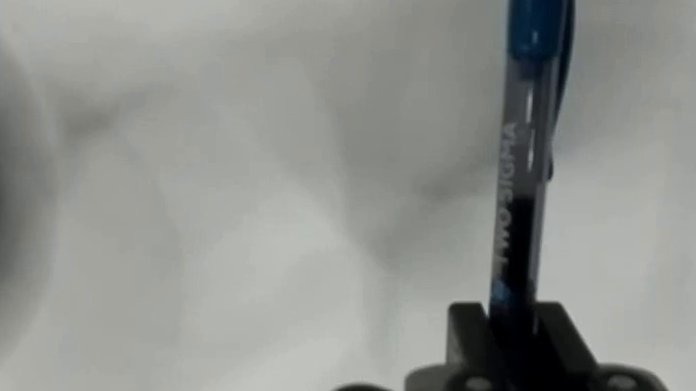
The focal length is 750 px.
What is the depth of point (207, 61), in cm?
23.2
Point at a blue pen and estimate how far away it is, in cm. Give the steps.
Pixel: (541, 7)
Endpoints: (502, 114), (556, 118)
Span in pixels = sqrt((556 - 502)**2 + (118 - 114)**2) = 54 px
Actual span ~ 1.1 cm
Depth = focal length * actual span / span in pixels = 750 * 1.1 / 54 = 15.3 cm
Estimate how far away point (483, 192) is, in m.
0.241
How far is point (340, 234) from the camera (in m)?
0.249
